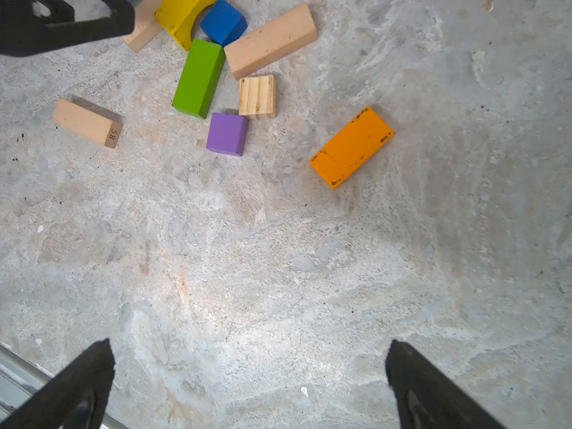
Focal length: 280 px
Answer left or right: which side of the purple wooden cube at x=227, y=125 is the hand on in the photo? right
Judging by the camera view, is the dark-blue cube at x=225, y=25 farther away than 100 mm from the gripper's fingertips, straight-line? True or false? true
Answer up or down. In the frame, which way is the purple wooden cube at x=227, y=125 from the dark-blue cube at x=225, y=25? down
